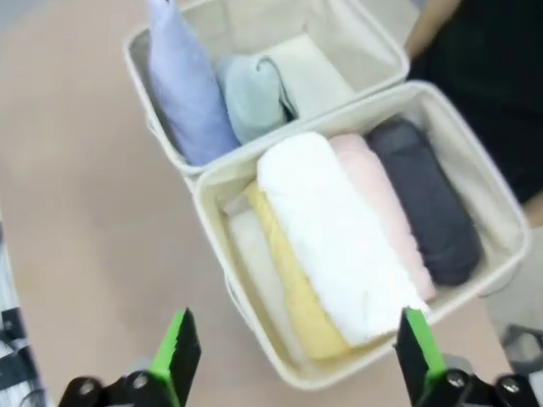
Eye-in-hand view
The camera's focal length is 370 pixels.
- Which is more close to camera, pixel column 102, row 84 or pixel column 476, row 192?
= pixel column 476, row 192
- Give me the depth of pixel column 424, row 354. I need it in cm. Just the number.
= 9.9
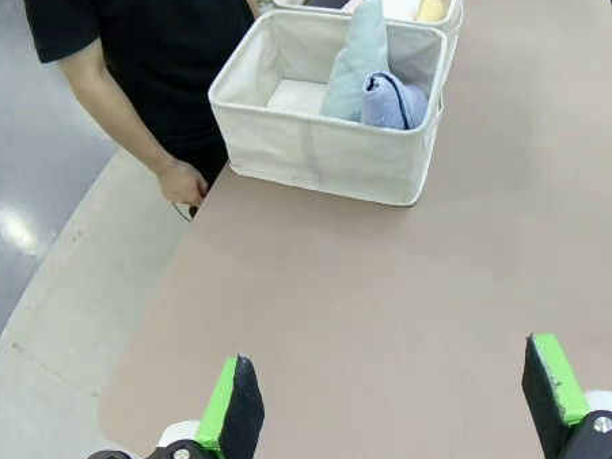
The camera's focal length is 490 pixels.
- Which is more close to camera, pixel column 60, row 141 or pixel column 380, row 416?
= pixel column 380, row 416
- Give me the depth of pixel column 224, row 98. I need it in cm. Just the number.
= 64.3
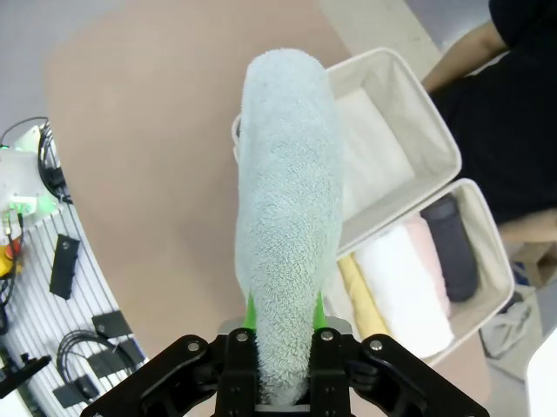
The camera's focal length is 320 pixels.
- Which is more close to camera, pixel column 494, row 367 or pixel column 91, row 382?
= pixel column 91, row 382
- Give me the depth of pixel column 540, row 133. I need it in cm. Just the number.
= 35.8
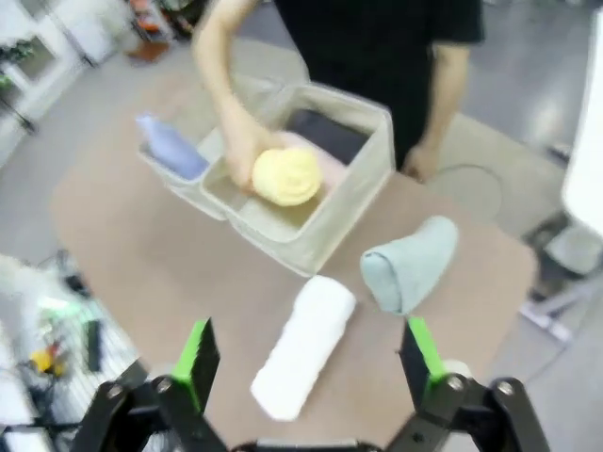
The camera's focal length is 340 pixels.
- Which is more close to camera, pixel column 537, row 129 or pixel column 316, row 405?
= pixel column 316, row 405
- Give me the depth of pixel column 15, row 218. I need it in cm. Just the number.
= 230.4
